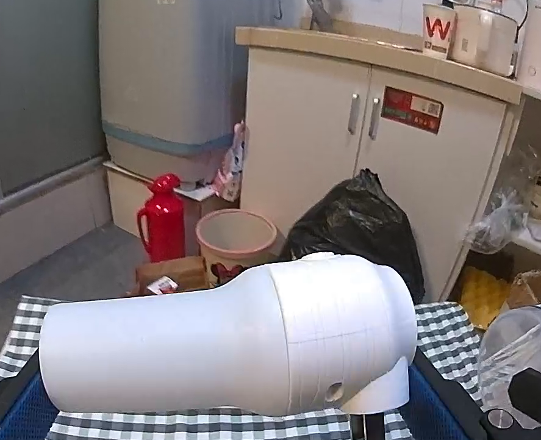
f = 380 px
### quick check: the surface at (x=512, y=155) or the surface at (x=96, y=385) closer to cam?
the surface at (x=96, y=385)

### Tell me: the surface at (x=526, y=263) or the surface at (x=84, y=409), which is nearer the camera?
the surface at (x=84, y=409)

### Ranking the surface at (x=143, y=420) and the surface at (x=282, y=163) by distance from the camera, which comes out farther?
the surface at (x=282, y=163)

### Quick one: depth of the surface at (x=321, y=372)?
approximately 8.2 cm

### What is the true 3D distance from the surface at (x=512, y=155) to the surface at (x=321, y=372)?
approximately 101.0 cm

